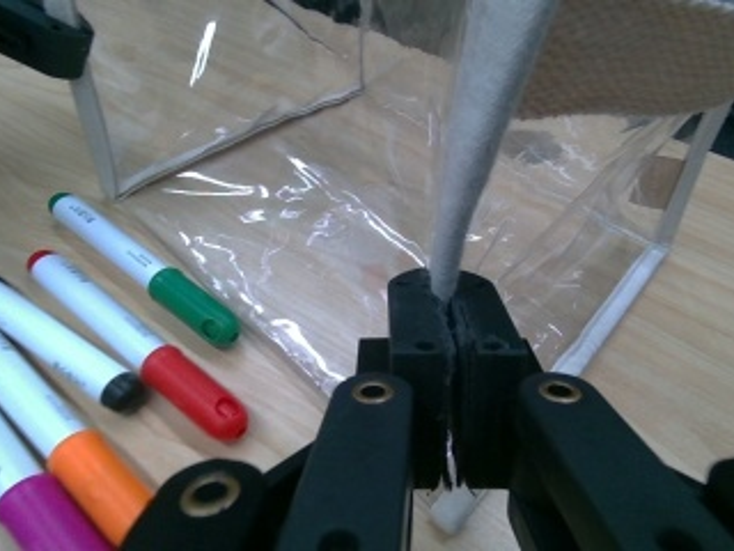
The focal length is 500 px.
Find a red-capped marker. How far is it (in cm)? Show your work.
Location: (173, 373)
Edges: (124, 359), (149, 329)
Size in pixels = √((149 − 124)² + (359 − 329)²) = 39 px
True size ≈ 1.4 cm
Distance = focal length × true size / size in pixels = 500 × 1.4 / 39 = 17.9 cm
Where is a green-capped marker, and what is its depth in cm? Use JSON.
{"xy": [175, 292], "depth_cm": 21.3}
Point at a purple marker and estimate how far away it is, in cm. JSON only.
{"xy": [47, 524], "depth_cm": 14.8}
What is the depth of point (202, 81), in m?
0.373
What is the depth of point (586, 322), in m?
0.240
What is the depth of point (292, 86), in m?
0.380
